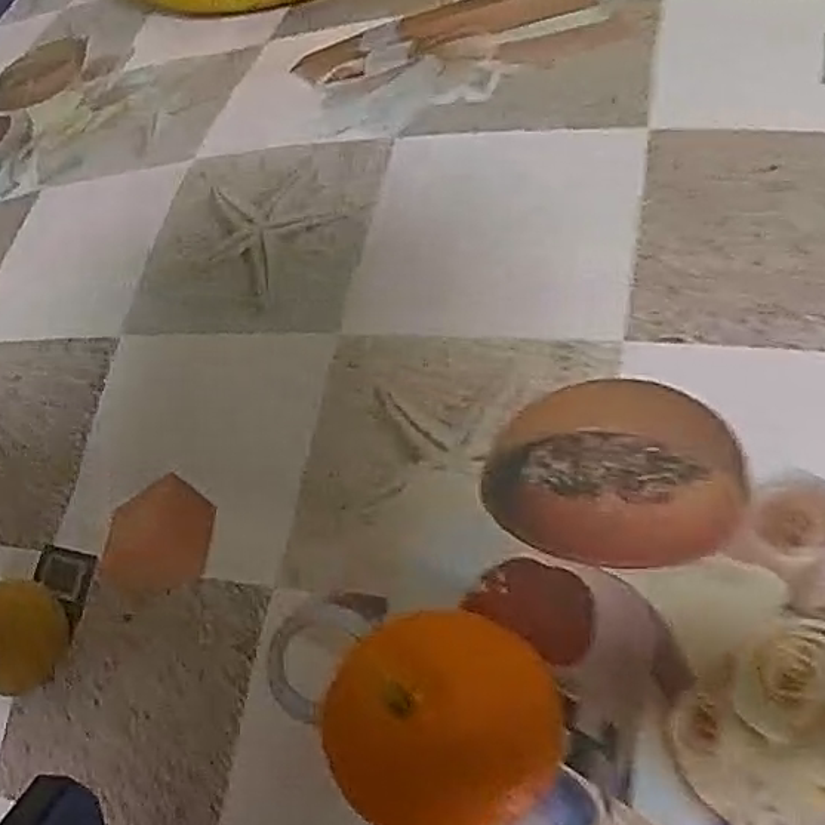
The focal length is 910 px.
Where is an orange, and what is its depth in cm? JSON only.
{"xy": [445, 714], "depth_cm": 13.6}
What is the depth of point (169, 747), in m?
0.182
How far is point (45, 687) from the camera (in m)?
0.197
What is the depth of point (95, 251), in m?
0.246
